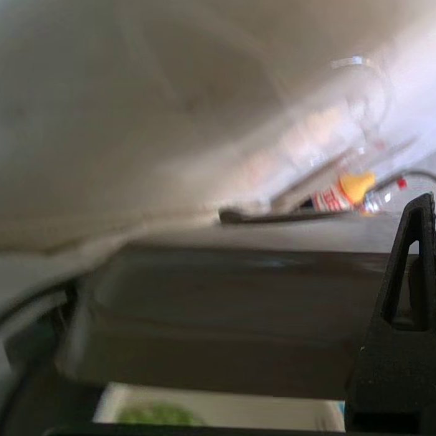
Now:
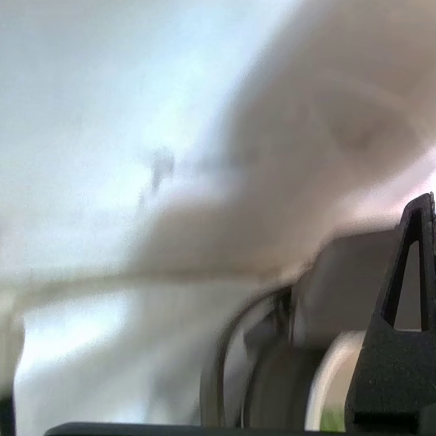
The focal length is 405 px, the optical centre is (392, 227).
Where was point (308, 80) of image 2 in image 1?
[99, 23]
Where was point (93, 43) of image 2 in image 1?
out of view
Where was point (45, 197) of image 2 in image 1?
out of view
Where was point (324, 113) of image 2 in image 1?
[128, 66]
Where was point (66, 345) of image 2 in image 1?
out of view
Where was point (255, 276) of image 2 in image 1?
[42, 251]
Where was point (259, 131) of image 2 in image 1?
[22, 79]
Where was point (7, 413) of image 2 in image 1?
out of view
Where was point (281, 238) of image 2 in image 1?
[80, 206]
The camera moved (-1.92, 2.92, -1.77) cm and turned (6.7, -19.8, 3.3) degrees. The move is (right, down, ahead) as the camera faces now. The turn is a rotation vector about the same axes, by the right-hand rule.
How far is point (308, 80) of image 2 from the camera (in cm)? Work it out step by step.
Match in image 1: (99, 23)
Lens distortion: too large to triangulate
Depth ≈ 28.2 cm
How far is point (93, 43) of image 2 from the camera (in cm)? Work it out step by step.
Match in image 1: out of view, so can't triangulate
Depth ≈ 19.4 cm
